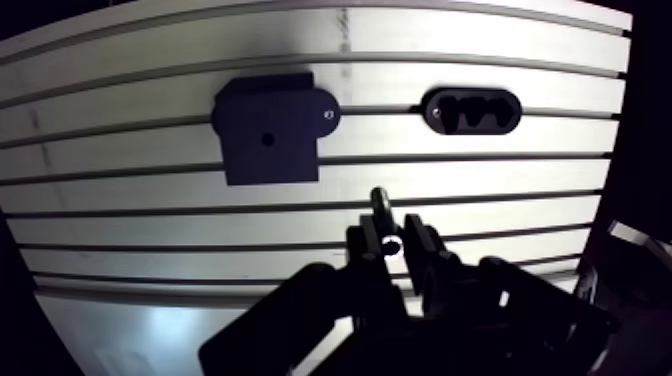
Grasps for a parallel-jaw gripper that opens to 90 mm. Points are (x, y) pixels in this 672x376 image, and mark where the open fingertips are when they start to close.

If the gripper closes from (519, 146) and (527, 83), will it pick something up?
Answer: No

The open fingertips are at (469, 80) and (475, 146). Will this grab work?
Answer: Yes

